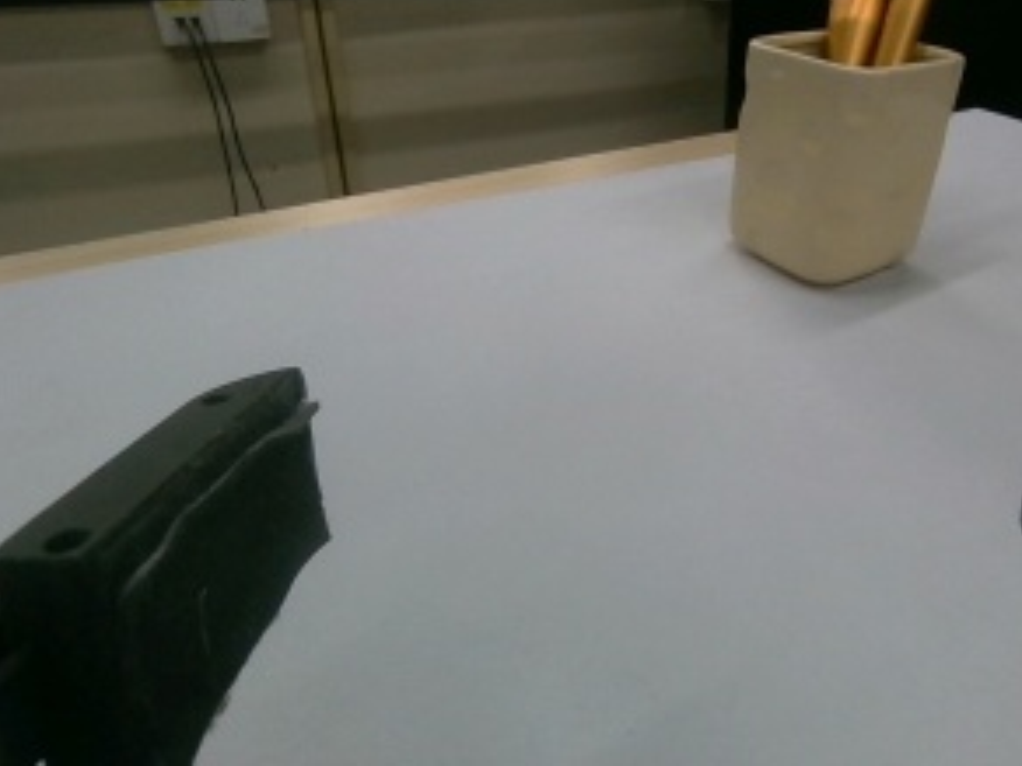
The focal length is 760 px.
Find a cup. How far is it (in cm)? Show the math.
Location: (838, 145)
Edge pixels: (827, 280), (855, 69)
Apparent span = √((855 − 827)² + (280 − 69)²) = 213 px
Real span ≈ 10.1 cm
Distance from the camera = focal length × real span ÷ apparent span = 760 × 10.1 ÷ 213 = 36.0 cm
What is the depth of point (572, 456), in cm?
27.7
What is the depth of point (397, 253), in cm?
40.8
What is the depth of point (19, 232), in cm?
125.9
